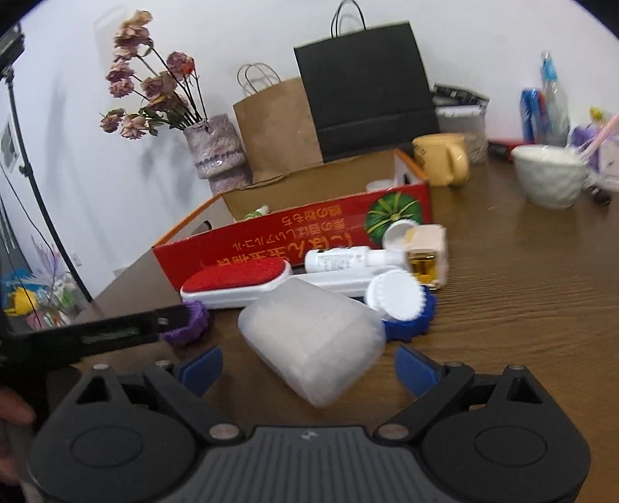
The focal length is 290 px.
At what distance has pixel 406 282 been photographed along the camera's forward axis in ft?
0.619

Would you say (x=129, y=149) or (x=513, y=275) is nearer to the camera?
(x=513, y=275)

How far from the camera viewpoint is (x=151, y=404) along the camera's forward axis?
0.250 ft

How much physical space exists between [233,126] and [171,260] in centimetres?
53.1

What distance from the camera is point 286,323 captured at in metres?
0.175

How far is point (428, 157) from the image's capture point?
41.2cm

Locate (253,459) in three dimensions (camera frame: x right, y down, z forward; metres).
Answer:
(-0.011, 0.035, 0.047)

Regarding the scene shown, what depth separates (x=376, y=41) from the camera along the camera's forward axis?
407 millimetres

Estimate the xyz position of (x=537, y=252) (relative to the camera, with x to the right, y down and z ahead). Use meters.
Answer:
(0.220, -0.026, 0.216)

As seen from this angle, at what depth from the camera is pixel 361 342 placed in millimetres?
163

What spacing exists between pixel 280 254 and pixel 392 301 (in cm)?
15.3

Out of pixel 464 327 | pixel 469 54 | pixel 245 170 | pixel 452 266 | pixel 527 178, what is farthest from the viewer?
pixel 245 170

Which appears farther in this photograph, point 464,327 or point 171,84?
point 171,84

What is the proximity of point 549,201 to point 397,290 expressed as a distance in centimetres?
28.4

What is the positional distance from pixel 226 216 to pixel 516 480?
21.08 inches

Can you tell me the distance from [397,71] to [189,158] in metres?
0.647

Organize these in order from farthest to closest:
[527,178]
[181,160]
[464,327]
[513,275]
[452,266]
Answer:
1. [181,160]
2. [527,178]
3. [452,266]
4. [513,275]
5. [464,327]

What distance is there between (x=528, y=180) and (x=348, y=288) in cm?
28.8

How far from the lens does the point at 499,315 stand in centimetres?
17.6

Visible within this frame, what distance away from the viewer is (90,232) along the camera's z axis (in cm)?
111.6

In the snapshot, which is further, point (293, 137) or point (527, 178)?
point (293, 137)

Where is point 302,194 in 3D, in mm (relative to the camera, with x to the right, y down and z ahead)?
(-15, -146, 487)

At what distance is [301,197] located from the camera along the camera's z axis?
490 millimetres
